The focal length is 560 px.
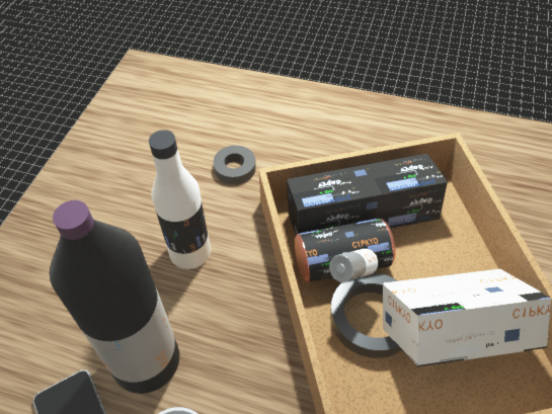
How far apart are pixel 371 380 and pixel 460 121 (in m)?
0.483

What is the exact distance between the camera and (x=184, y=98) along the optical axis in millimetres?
1000

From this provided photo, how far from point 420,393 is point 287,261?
222mm

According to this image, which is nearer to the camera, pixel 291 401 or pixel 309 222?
pixel 291 401

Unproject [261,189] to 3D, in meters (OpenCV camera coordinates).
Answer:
(-0.021, -0.025, 0.806)

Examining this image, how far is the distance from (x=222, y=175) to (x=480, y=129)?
0.435 metres

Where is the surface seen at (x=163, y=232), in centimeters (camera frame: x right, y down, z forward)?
(-14.8, 3.3, 73.0)

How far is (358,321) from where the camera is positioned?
0.731 meters

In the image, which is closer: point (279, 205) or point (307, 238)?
point (307, 238)

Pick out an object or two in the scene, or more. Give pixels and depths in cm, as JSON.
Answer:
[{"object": "battery", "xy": [352, 265], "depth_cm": 66.0}, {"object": "bottle", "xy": [112, 299], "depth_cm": 49.6}, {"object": "box", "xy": [368, 194], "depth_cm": 75.5}]

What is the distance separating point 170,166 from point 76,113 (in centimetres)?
178.9

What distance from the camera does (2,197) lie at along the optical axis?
78.22 inches

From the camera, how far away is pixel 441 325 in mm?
602

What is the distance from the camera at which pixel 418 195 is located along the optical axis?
77.1cm

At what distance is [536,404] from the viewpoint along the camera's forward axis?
666 mm

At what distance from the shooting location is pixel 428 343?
0.604 metres

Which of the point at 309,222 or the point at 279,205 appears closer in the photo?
the point at 309,222

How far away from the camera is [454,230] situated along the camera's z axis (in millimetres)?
815
